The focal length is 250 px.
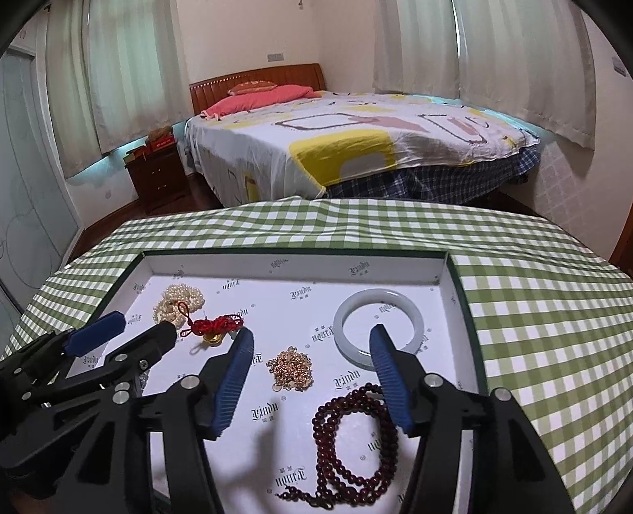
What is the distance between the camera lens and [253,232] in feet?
1.020

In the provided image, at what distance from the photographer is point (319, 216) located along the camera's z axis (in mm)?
340

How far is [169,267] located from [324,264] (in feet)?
0.585

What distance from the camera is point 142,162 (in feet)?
4.910

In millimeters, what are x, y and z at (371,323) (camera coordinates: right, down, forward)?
(42, 51, 186)

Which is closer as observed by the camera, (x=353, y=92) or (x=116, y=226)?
(x=116, y=226)

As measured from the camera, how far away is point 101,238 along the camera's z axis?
152.2cm

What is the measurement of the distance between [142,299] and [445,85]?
5.841 feet

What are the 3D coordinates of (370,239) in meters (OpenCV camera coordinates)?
(0.056, -0.018, 0.257)

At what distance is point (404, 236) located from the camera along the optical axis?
296 millimetres

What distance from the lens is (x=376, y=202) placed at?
374 mm

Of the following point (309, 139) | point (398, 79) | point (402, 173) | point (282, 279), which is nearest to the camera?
point (282, 279)

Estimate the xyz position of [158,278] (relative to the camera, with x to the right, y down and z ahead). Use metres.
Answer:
(-0.189, 0.024, 0.257)

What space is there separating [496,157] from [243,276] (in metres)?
0.944

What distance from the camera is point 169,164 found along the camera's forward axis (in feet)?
5.382

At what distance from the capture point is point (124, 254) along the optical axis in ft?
1.014

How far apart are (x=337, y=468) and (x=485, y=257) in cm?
23.7

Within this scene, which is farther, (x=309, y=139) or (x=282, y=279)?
(x=309, y=139)

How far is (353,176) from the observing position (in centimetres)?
44.1

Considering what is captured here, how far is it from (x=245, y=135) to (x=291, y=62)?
228.5 centimetres

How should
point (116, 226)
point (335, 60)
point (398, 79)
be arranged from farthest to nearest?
1. point (335, 60)
2. point (116, 226)
3. point (398, 79)
